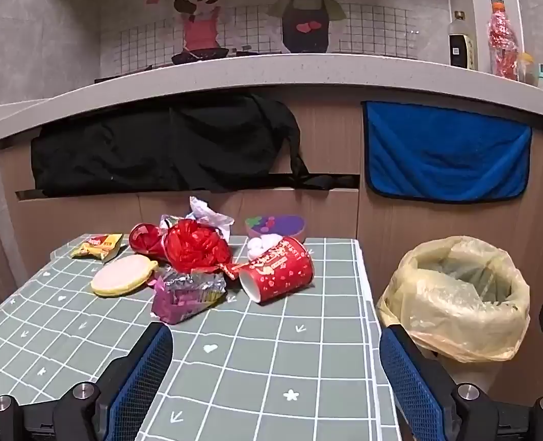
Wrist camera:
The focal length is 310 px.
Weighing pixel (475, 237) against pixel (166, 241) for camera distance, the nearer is pixel (166, 241).
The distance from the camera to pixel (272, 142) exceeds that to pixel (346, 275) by 7.0 cm.
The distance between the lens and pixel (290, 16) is 94.0 cm.
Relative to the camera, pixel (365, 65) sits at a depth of 45.6 cm.
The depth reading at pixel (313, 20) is 93.7 cm.
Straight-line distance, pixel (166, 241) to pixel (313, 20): 93.1 cm.
